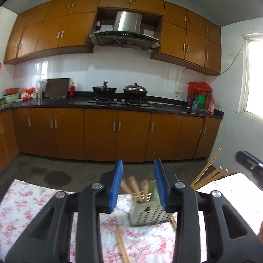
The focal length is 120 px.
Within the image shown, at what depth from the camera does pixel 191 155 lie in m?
1.727

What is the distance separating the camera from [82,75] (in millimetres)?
1641

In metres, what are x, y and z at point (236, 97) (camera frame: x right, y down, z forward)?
(1.494, -0.491, 1.246)

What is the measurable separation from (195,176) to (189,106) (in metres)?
1.118

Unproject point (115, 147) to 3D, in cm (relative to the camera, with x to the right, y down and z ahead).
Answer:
(-19.8, 19.2, 149.6)

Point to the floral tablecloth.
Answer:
(27, 204)

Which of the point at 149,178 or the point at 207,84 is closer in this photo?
the point at 149,178

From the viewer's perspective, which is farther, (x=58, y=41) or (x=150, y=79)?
(x=150, y=79)

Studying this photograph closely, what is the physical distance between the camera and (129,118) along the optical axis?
4.552 feet

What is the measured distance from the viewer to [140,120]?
55.68 inches

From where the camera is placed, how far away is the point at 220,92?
1580mm

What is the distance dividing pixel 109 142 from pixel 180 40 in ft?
5.489

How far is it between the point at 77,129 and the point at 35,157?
88.8 centimetres

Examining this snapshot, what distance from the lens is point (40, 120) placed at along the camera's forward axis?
122.2 centimetres

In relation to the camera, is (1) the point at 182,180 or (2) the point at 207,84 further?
(2) the point at 207,84

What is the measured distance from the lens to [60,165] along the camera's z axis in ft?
4.540

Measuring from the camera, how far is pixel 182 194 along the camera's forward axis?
69mm

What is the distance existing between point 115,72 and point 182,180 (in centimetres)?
176.6
